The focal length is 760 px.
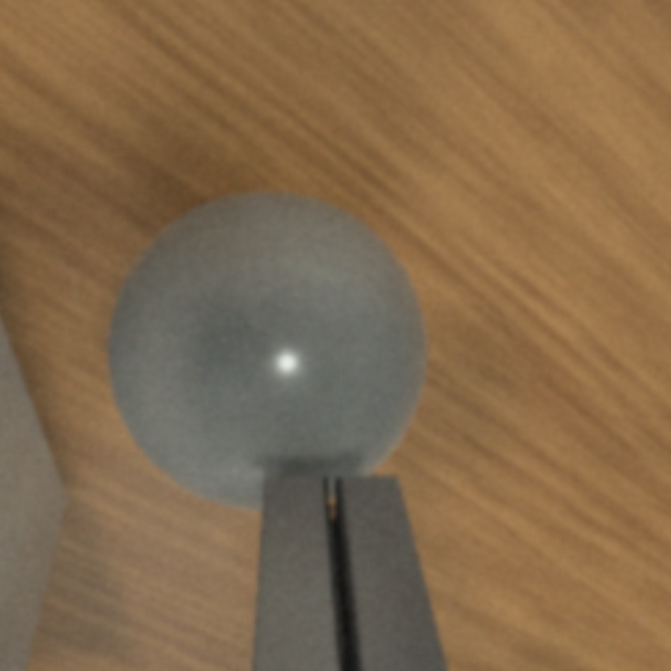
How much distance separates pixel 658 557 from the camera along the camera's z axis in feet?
0.909

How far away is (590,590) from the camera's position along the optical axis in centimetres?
28.6

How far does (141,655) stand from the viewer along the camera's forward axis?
29.1 centimetres

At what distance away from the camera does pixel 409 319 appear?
14.5 centimetres

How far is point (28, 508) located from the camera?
200 millimetres

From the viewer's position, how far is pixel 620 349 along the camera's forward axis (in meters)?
0.216

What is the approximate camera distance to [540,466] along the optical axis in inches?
9.57
